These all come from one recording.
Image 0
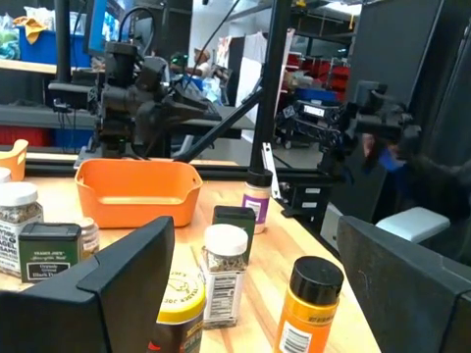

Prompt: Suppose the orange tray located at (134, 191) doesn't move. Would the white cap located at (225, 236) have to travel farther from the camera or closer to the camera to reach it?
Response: Farther

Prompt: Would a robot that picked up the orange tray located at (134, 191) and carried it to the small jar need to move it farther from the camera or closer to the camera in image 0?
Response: Closer

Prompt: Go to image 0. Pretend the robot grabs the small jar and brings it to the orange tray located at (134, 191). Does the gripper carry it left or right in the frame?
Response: Right

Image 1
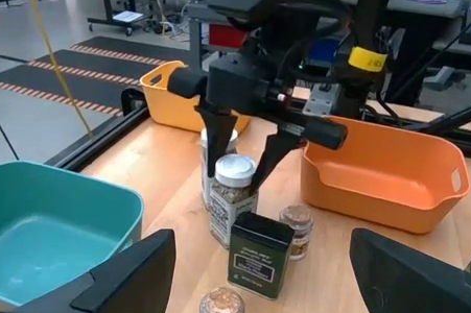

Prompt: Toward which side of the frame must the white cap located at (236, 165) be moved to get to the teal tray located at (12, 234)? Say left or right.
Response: Left

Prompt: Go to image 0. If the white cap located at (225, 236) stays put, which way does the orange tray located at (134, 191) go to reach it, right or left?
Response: Right

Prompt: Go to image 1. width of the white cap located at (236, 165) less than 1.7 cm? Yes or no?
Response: No

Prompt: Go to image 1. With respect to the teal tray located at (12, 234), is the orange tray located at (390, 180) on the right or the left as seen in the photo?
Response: Right

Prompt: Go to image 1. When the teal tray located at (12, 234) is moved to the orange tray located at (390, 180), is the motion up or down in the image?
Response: Up

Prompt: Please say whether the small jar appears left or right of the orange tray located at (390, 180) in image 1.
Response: Left

